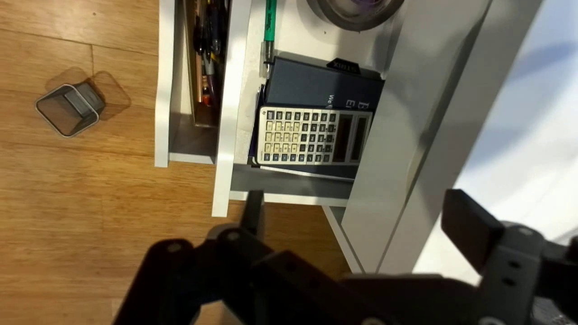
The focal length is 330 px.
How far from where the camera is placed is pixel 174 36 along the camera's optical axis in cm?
39.0

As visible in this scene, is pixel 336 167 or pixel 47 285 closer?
pixel 336 167

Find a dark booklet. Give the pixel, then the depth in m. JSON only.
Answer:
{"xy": [307, 81], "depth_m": 0.373}

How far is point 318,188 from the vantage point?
0.425 meters

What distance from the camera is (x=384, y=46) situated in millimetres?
393

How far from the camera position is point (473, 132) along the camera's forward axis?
0.604ft

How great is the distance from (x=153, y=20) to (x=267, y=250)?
0.820 meters

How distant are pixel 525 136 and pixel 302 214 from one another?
3.026ft

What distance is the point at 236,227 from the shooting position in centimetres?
12.0

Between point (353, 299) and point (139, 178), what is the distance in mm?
968

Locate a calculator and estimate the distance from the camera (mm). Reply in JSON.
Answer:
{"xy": [295, 135], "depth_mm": 385}

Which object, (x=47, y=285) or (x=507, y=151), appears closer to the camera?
(x=507, y=151)

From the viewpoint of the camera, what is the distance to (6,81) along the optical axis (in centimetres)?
77.3

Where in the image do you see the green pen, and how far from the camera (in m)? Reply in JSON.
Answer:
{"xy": [270, 22], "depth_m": 0.356}

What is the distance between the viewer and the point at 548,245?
11.3 cm

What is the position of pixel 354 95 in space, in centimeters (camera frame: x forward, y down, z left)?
(39.0, -8.1, -7.5)

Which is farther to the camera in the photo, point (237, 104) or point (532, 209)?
point (237, 104)

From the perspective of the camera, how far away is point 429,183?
0.218 meters

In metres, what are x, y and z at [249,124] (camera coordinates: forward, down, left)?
(0.409, -0.049, 0.052)

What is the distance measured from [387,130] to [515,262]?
0.220m
